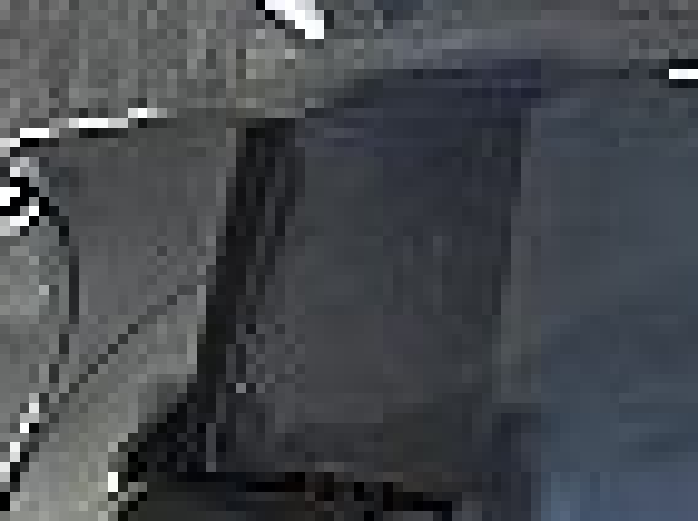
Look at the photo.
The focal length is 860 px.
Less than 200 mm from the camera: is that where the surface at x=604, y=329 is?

no

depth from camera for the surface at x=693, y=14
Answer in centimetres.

~72.4 cm

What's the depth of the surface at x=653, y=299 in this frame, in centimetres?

~42.8 cm

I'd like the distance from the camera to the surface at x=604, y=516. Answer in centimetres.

~40.4 cm

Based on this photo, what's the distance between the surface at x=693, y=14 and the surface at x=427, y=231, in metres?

~0.359 m

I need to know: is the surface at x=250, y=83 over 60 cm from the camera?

yes

